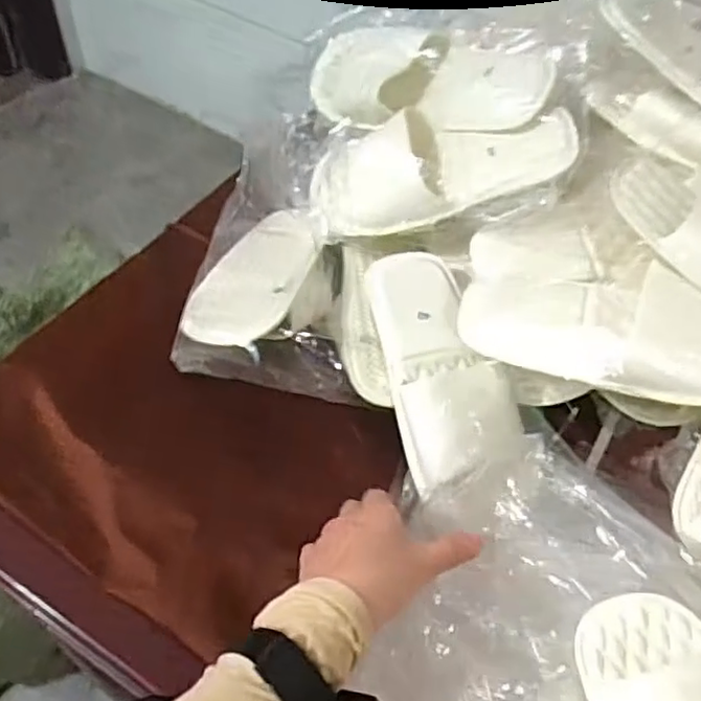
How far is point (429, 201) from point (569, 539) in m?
0.285

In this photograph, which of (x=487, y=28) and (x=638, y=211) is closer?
(x=638, y=211)

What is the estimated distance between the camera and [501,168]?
0.560 meters

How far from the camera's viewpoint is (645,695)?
16.27 inches

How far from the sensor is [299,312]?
0.533 m

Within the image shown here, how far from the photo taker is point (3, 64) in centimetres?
214.4

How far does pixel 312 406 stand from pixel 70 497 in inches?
7.54

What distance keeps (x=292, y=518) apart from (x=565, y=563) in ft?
0.639

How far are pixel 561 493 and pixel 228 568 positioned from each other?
242 millimetres

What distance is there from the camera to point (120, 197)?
1892mm

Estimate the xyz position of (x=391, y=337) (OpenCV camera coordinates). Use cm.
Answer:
(3.3, -1.1, 54.2)

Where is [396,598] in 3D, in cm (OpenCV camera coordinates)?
(2.6, 14.2, 38.4)

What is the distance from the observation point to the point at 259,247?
629 mm

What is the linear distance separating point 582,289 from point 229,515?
317 mm

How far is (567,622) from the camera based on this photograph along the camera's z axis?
444mm

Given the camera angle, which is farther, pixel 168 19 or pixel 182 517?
pixel 168 19

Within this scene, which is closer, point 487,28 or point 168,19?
point 487,28

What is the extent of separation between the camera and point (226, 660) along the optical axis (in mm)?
335

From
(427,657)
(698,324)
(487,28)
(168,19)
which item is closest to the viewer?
(427,657)

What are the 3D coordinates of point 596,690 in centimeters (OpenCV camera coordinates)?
(15.5, 21.3, 42.3)

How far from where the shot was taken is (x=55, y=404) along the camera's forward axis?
0.539 metres

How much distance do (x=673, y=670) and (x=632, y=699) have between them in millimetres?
40

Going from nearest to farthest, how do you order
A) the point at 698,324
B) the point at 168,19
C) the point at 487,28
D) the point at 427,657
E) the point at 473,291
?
1. the point at 427,657
2. the point at 698,324
3. the point at 473,291
4. the point at 487,28
5. the point at 168,19
